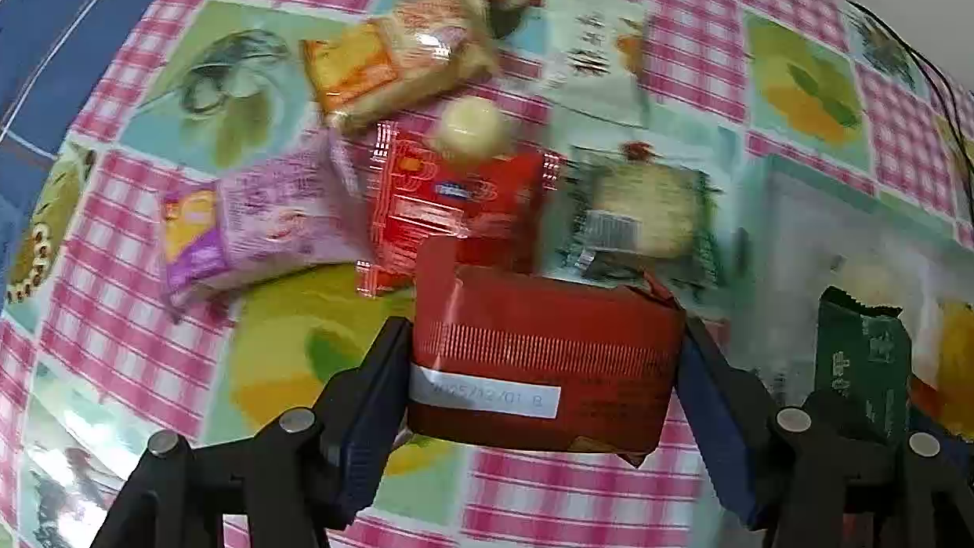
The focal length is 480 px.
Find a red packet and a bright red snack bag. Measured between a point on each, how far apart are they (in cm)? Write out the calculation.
Red packet: at (518, 362), depth ≈ 10.2 cm
Bright red snack bag: at (487, 206), depth ≈ 18.6 cm
Offset in the image plane ≈ 3.7 cm
Depth offset = 18.6 − 10.2 = 8.4 cm
Distance = √(offset in the image plane² + depth offset²) = √(3.7² + 8.4²) = 9.2 cm
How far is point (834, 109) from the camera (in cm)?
31.4
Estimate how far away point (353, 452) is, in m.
0.070
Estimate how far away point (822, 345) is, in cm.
14.4
